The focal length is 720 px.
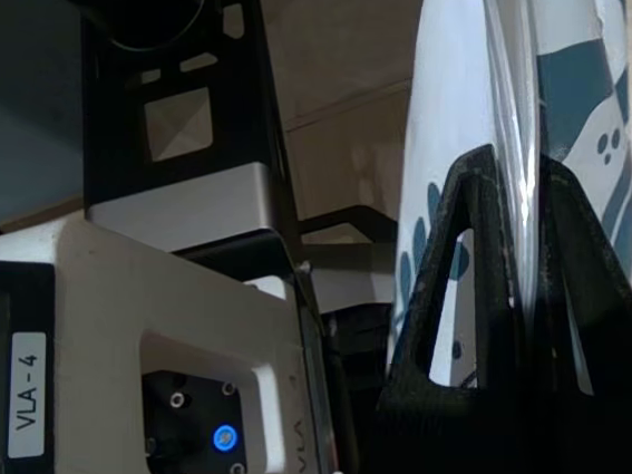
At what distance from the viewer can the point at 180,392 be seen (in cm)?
51.7

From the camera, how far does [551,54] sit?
5.04 inches

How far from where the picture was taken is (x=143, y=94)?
0.586 m

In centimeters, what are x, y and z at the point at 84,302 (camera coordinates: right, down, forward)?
(-8.3, 2.4, 28.6)

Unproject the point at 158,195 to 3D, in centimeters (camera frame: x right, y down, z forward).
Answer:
(-10.9, -3.0, 54.3)

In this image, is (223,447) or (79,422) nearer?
(79,422)

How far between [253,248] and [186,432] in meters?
0.129

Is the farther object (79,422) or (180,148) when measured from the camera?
(180,148)

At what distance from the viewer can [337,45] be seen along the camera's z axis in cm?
127.3

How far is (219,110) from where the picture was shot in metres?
0.552

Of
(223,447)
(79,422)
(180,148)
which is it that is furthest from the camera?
(180,148)

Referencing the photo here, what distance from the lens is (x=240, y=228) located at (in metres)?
0.512

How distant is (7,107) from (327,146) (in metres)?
0.468

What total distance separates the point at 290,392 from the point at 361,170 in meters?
0.757

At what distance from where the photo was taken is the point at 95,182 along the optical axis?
1.864ft

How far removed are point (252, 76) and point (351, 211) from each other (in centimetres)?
40.8

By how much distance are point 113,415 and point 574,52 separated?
0.727 ft

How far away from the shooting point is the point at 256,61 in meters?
0.556

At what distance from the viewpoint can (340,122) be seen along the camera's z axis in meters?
1.225

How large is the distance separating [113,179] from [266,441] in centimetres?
24.0

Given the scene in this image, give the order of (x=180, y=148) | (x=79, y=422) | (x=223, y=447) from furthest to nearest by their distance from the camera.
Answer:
(x=180, y=148)
(x=223, y=447)
(x=79, y=422)

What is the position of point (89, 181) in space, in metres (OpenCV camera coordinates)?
(-0.163, -0.042, 0.571)
